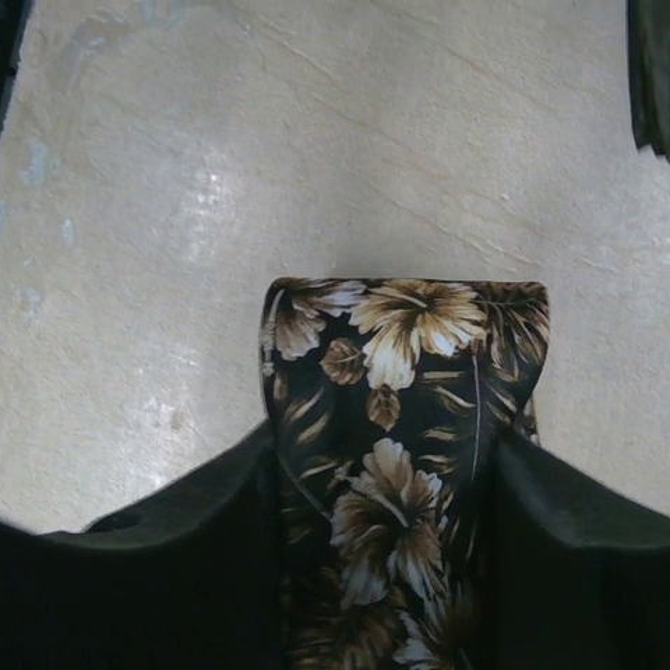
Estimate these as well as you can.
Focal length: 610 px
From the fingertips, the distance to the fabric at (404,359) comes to 40 millimeters.
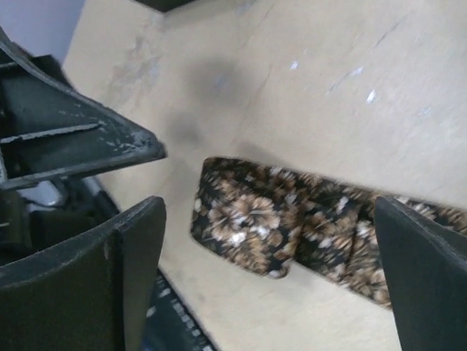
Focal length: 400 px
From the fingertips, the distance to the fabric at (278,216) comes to 94 millimeters.
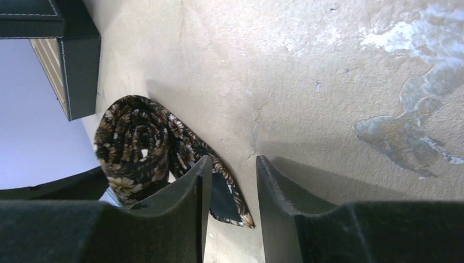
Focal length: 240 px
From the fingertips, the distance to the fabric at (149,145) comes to 116 millimeters.
